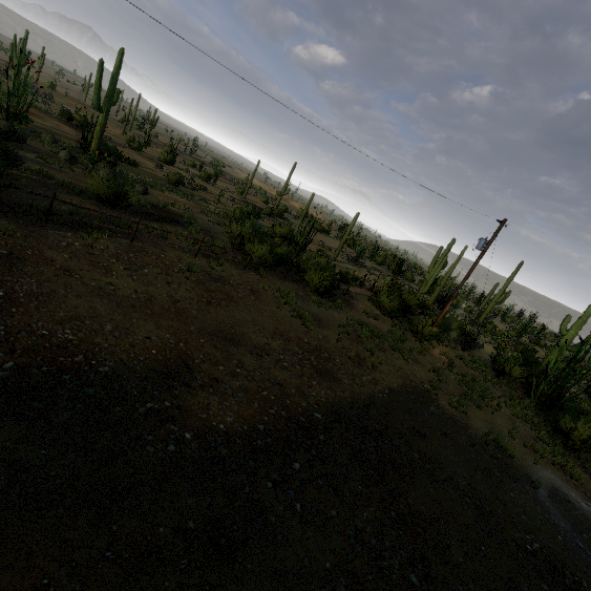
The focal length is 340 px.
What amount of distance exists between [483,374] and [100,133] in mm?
29762

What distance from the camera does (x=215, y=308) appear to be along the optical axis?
35.3 feet

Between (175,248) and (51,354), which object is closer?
(51,354)

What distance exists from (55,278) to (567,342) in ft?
83.8

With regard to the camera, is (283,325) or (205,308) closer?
(205,308)

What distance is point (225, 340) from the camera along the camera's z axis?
29.8 ft

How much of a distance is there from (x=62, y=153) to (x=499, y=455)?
27.4 metres

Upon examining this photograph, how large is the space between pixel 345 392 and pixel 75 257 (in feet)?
28.0

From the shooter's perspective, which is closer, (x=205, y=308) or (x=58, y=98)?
(x=205, y=308)

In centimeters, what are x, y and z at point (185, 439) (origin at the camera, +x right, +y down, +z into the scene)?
(-178, 232, 545)

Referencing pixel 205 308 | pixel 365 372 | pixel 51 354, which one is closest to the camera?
pixel 51 354

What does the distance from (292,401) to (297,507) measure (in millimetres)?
2777

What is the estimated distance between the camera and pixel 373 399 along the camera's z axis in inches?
405

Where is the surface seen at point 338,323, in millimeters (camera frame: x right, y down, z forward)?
(1993, 1313, 15542)

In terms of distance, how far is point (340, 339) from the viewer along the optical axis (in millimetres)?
13367

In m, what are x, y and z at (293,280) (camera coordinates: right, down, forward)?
(-0.11, -0.79, 18.20)

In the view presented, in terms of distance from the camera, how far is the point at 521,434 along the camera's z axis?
14.1 metres

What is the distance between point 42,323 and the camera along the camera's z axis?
6.25 meters

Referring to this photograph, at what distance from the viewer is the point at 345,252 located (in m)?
50.8

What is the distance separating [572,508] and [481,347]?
20867 mm

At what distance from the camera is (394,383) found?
485 inches

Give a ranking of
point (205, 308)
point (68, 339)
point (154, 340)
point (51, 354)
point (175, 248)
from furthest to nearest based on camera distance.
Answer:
point (175, 248) > point (205, 308) > point (154, 340) > point (68, 339) > point (51, 354)

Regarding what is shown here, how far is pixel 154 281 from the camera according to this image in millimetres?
10320
